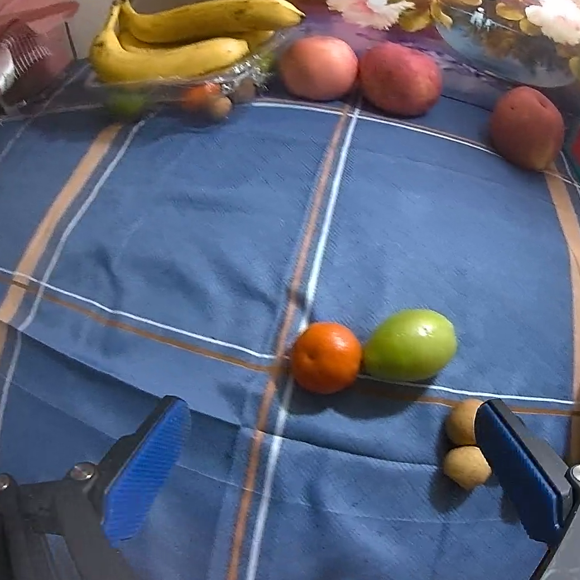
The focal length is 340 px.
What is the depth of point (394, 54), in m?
0.247
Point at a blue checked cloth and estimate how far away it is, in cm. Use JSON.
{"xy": [108, 266], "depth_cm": 20.1}
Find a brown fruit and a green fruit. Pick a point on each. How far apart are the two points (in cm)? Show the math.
Brown fruit: pixel (526, 128), depth ≈ 23.7 cm
Green fruit: pixel (415, 342), depth ≈ 16.1 cm
Difference in the image plane ≈ 21.4 cm
Depth difference = 23.7 − 16.1 = 7.6 cm
Total distance = √(difference in the image plane² + depth difference²) = √(21.4² + 7.6²) = 22.7 cm
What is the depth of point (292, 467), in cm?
16.1
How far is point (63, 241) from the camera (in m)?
0.206
